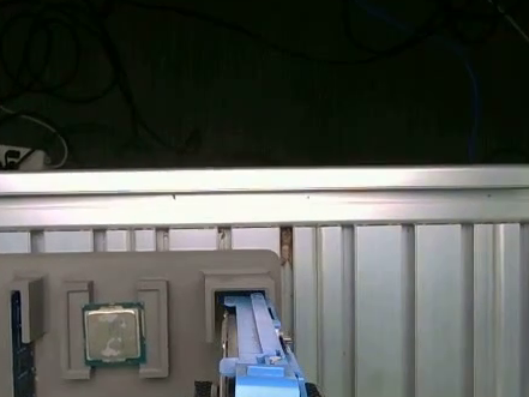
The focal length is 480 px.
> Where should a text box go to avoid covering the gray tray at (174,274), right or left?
Right
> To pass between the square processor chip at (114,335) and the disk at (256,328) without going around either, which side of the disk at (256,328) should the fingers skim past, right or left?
Left
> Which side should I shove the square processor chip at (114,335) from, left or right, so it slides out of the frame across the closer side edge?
Right
